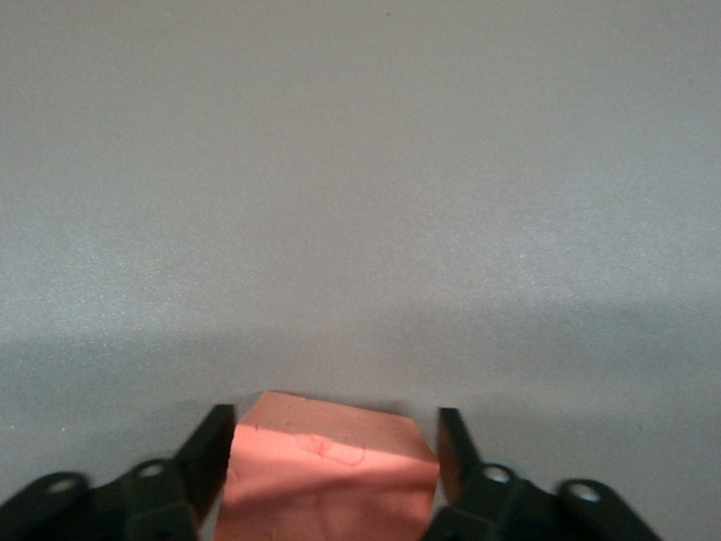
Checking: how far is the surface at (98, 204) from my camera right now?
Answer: ~18.4 centimetres
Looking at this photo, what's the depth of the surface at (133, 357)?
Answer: ~17.9 centimetres
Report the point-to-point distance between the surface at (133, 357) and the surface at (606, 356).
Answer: ~19.8 centimetres
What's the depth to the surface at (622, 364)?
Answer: ~18.3 centimetres
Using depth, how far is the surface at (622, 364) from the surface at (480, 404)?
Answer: ~6.3 centimetres
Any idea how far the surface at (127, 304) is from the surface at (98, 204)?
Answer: ~4.5 centimetres
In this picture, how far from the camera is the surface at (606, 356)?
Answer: ~18.3 centimetres
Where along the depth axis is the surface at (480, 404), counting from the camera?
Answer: ~18.1 centimetres
